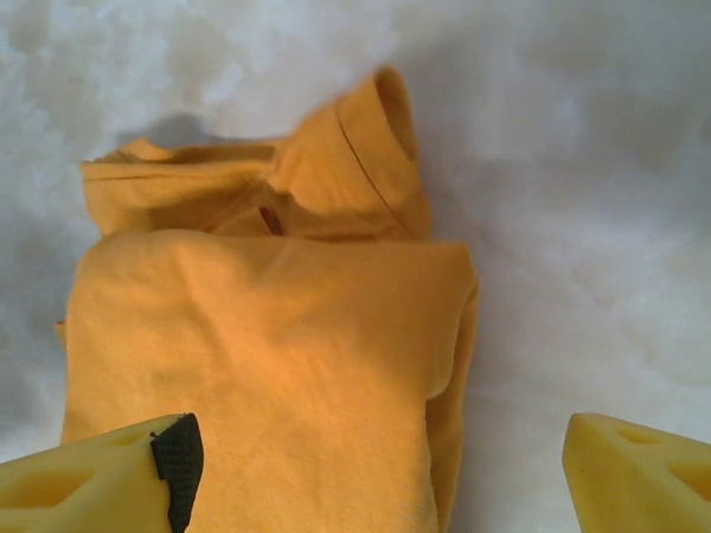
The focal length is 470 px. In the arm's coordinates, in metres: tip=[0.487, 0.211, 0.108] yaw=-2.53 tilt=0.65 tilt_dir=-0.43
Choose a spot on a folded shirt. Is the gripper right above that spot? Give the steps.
Folded shirt: pixel (261, 364)
Going straight down, the gripper lands at: (425, 407)
Offset right in the image: about -0.055 m
Offset up in the image: about 0.009 m
Image right, in the arm's axes = (cos(yaw), sin(yaw)) = (cos(-2.53), sin(-2.53)) = (-0.819, -0.574)
Image up, in the arm's axes = (-sin(yaw), cos(yaw)) = (0.574, -0.819)
Move = offset right * image right + offset up * image up = -0.055 * (-0.819, -0.574) + 0.009 * (0.574, -0.819) = (0.050, 0.024) m
New position = tip + move = (0.487, 0.211) + (0.050, 0.024) = (0.537, 0.235) m
Length of the move = sqrt(0.050^2 + 0.024^2) = 0.055 m
Lined up (within 0.02 m)? 0.055 >= 0.02, so no
